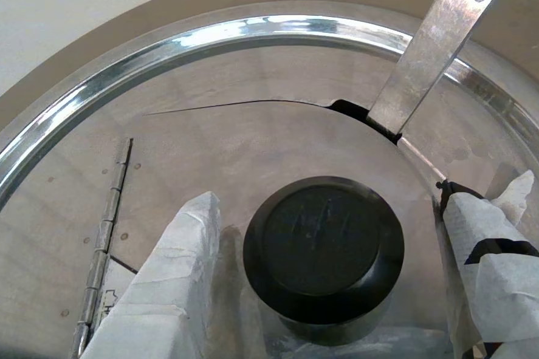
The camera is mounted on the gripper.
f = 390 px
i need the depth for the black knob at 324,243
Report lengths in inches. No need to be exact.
4 in.
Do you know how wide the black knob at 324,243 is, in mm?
43 mm.
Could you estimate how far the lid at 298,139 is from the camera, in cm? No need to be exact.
16 cm.
